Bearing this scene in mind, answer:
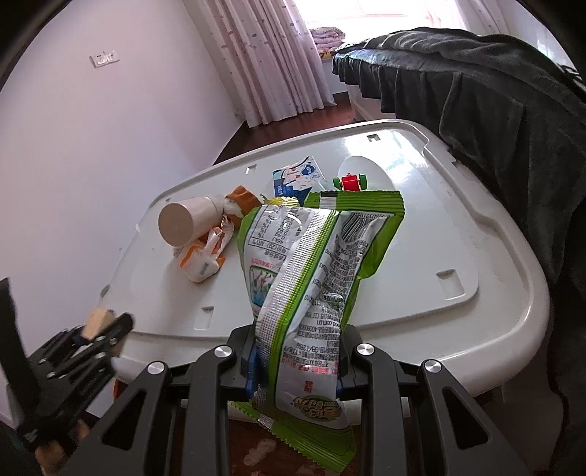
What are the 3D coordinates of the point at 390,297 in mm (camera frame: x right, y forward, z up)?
(74, 165, -35)

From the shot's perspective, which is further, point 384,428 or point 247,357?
point 247,357

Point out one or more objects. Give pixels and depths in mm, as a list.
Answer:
- green snack bag (311, 278): 86 mm

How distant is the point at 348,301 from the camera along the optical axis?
8.9 centimetres

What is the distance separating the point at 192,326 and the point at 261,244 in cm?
16.0

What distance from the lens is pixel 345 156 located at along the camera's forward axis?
0.327 meters

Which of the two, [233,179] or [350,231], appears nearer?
[350,231]

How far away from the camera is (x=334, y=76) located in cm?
160.9

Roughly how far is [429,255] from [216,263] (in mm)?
220

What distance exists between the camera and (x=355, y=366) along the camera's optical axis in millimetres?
72

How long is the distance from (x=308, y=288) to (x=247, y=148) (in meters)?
1.812

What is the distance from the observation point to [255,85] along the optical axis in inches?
62.25

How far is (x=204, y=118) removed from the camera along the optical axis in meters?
1.265

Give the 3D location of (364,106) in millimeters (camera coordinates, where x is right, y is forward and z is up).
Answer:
(359, 967, 777)

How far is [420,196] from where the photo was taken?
22.5 centimetres

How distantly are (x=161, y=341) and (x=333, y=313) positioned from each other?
0.220m

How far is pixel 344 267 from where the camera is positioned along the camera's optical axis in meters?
0.091

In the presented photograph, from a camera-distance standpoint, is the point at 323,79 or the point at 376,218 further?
the point at 323,79
